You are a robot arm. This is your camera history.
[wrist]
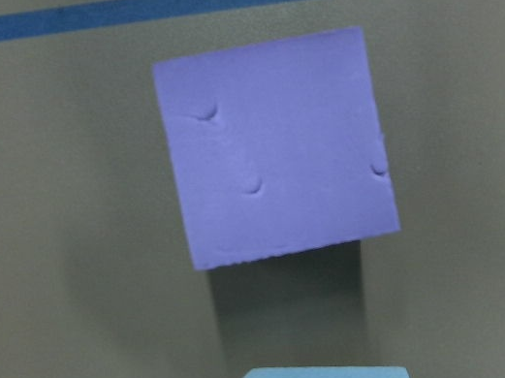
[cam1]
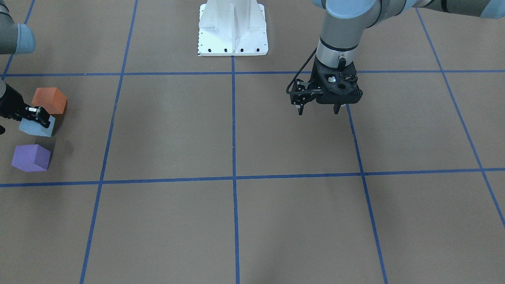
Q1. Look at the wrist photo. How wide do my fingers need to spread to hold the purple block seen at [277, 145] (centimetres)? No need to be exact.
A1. 6

